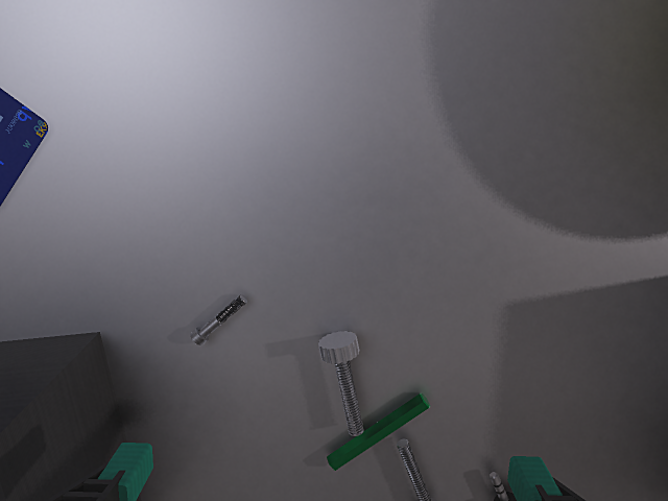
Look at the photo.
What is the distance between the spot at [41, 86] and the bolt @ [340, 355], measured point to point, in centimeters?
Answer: Close to 14 cm.
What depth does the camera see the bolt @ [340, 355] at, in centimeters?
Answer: Roughly 19 cm.
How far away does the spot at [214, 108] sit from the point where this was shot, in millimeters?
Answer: About 182 mm from the camera.
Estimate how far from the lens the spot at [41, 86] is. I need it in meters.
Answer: I'd say 0.18 m.
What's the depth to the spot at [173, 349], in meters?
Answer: Somewhere near 0.21 m.
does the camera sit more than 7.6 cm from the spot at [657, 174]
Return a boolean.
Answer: True
